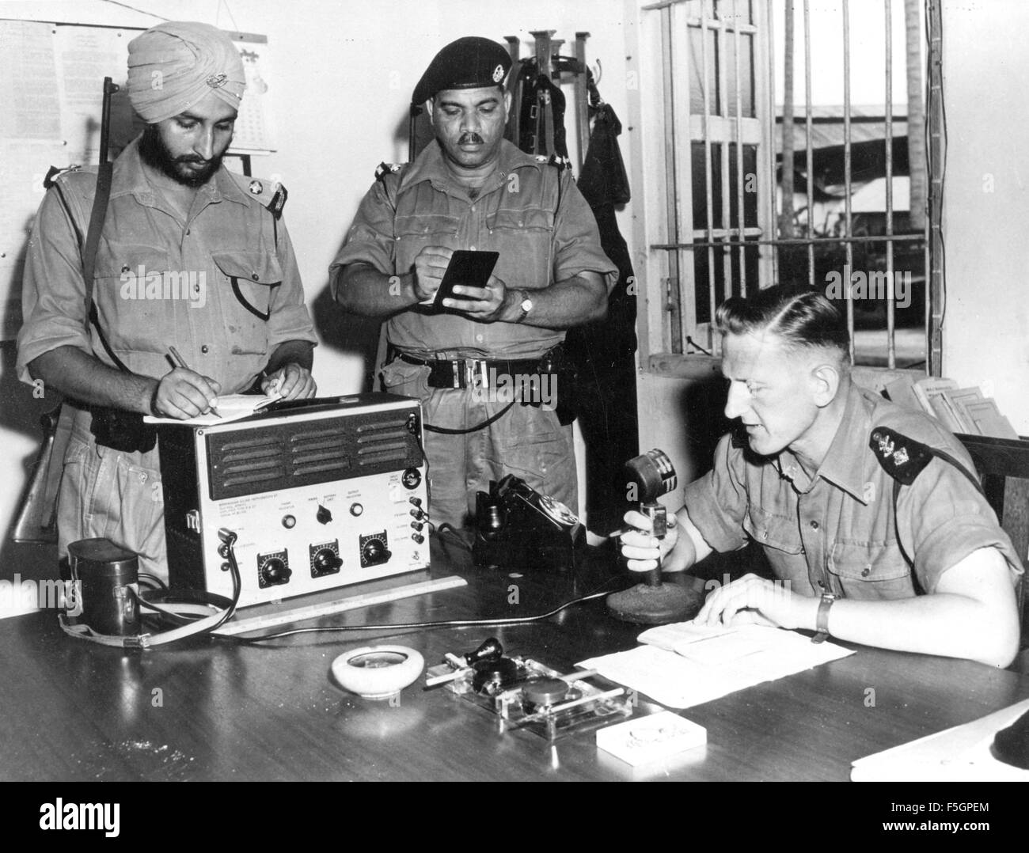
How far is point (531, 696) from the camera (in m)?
1.419
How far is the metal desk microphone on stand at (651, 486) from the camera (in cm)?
182.1
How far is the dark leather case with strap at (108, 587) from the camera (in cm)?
177.5
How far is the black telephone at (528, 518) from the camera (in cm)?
214.3
